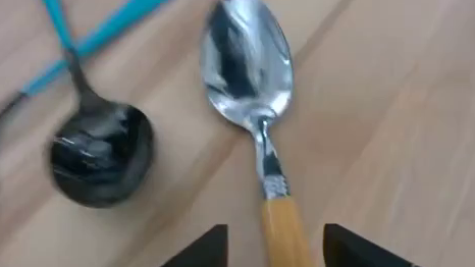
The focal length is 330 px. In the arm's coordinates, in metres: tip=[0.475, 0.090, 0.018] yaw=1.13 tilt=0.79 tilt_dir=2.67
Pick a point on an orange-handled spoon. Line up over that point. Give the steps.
Orange-handled spoon: pixel (266, 178)
Going straight down, the gripper lands at: (270, 244)
Gap right in the image: about -0.001 m
Gap up in the image: about 0.027 m
Image right, in the arm's axes = (cos(yaw), sin(yaw)) = (cos(1.13), sin(1.13)) = (0.427, 0.904)
Image up, in the arm's axes = (-sin(yaw), cos(yaw)) = (-0.904, 0.427)
Move = gap right * image right + gap up * image up = -0.001 * (0.427, 0.904) + 0.027 * (-0.904, 0.427) = (-0.025, 0.011) m
Target = tip + move = (0.475, 0.090) + (-0.025, 0.011) = (0.450, 0.101) m
Length of the move = sqrt((-0.025)^2 + 0.011^2) = 0.027 m
Lined up before the move (within 0.02 m)? 0.027 >= 0.02, so no
